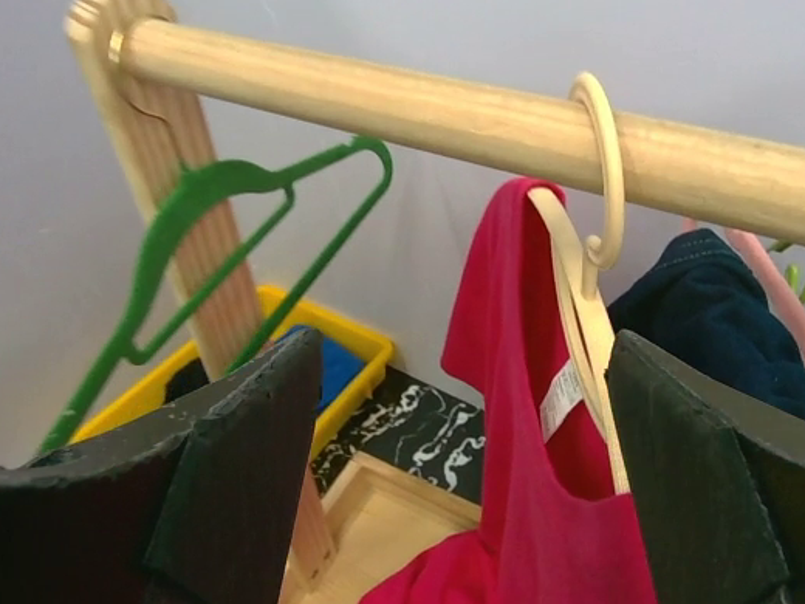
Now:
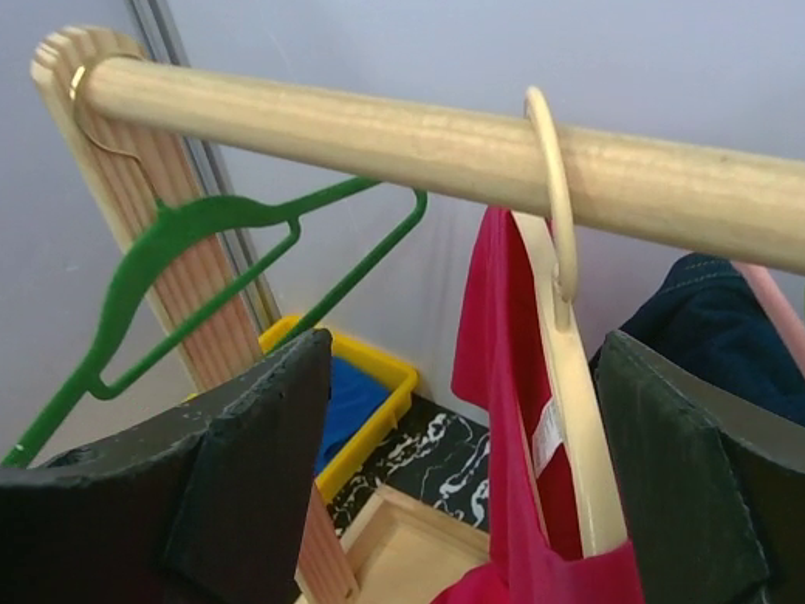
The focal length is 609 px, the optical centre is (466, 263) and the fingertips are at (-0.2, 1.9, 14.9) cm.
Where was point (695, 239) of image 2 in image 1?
[727, 215]
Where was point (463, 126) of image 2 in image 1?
[518, 105]
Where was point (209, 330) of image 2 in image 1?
[220, 297]
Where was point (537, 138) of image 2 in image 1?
[593, 120]
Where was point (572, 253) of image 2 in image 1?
[619, 228]
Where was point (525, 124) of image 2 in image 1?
[576, 106]
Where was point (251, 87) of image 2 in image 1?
[299, 56]
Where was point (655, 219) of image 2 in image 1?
[694, 196]
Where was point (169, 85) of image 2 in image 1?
[213, 50]
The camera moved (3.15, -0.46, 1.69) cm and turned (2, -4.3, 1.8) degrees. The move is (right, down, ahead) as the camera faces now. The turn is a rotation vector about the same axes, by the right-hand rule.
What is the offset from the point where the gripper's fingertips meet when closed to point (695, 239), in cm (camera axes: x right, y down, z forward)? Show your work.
In image 1: (727, 215)
Lens distortion: small
Corrected for the turn = (727, 215) rotated by (-2, 4.3, -1.8) degrees = (781, 226)
Parallax in x = 781 − 695 = 86 px
Pixels from centre = 781 − 466 = 315 px
Depth = (focal length × move right − pixels from centre × move ahead) / parallax = (609 × 3.15 − 315 × 1.69) / 86 = (1918.35 − 532.35) / 86 = 1386 / 86 = 16.1 cm
Right of the camera = (x − centre x) × depth / focal length = (695 − 466) × 16.1 / 609 = 6.1 cm
Down from the camera = (y − centre y) × depth / focal length = (239 − 263) × 16.1 / 609 = -0.6 cm
From the fingertips = (right, down, depth) − fingertips = (6.1, -0.6, 16.1) − (-0.2, 1.9, 14.9) = (6.3, -2.5, 1.2) cm
Between the fingers? no
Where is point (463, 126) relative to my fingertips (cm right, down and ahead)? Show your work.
In image 1: (518, 105)
Lens distortion: small
Corrected for the turn = (518, 105) rotated by (-2, 4.3, -1.8) degrees = (559, 124)
Parallax in x = 559 − 463 = 96 px
Pixels from centre = 559 − 466 = 93 px
Depth = (focal length × move right − pixels from centre × move ahead) / parallax = (609 × 3.15 − 93 × 1.69) / 96 = (1918.35 − 157.17) / 96 = 1761.18 / 96 = 18.3 cm
Right of the camera = (x − centre x) × depth / focal length = (463 − 466) × 18.3 / 609 = -0.1 cm
Down from the camera = (y − centre y) × depth / focal length = (126 − 263) × 18.3 / 609 = -4.1 cm
From the fingertips = (right, down, depth) − fingertips = (-0.1, -4.1, 18.3) − (-0.2, 1.9, 14.9) = (0.1, -6.0, 3.4) cm
Between the fingers? no
